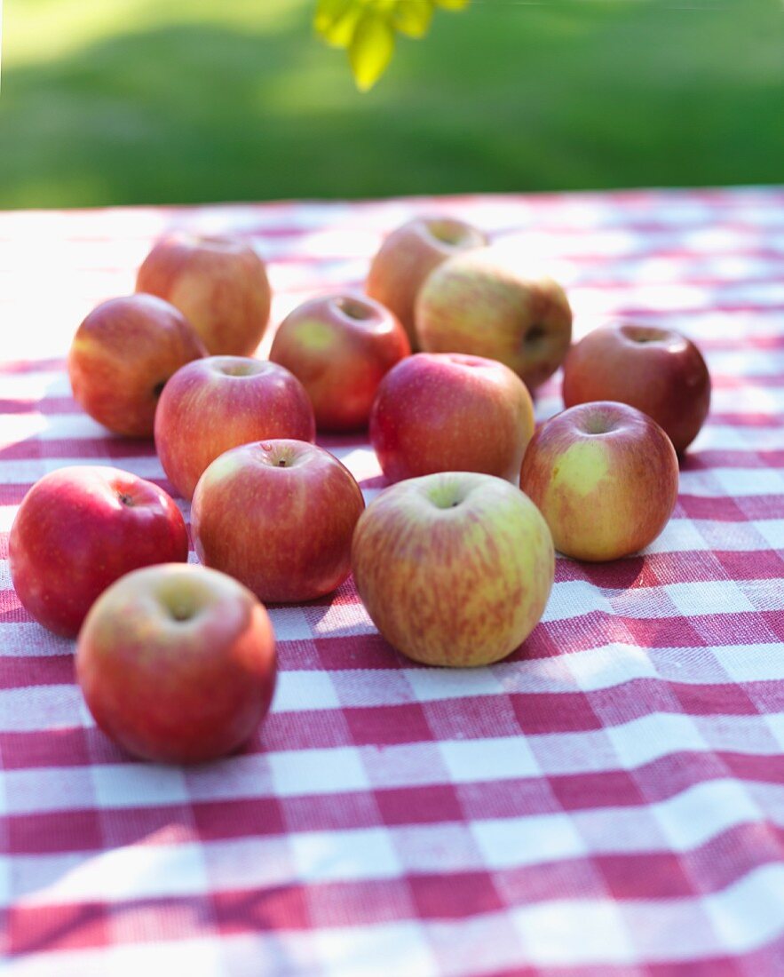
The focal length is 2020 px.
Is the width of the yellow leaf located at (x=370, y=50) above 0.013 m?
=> Yes.
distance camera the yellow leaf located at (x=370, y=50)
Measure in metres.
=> 1.30 m.
